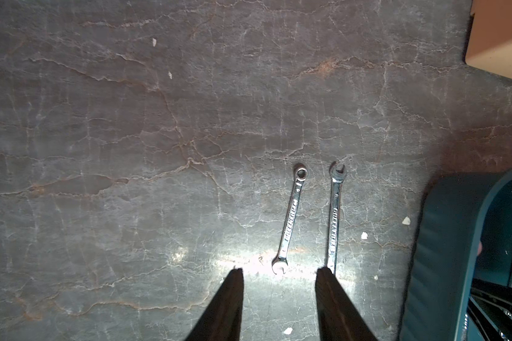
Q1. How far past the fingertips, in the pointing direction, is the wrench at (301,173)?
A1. 112 mm

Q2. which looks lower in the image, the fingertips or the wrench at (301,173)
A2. the fingertips

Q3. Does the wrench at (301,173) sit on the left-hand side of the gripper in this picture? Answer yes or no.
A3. no

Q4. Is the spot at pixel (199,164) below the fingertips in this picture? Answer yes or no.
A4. no

